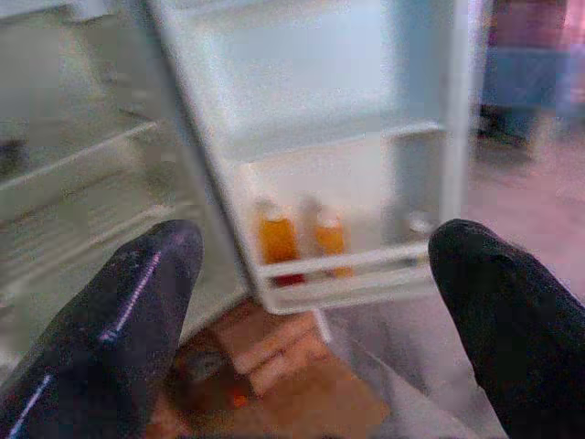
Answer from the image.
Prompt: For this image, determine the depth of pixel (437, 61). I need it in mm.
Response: About 483 mm.

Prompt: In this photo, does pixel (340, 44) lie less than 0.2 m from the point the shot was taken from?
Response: No.

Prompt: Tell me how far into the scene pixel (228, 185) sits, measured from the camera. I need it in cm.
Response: Its depth is about 55.0 cm.

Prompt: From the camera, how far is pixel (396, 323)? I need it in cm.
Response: About 99.9 cm from the camera.

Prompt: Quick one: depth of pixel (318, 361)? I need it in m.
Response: It's 0.953 m away.

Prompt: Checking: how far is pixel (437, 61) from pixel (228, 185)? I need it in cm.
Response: Approximately 33.0 cm.

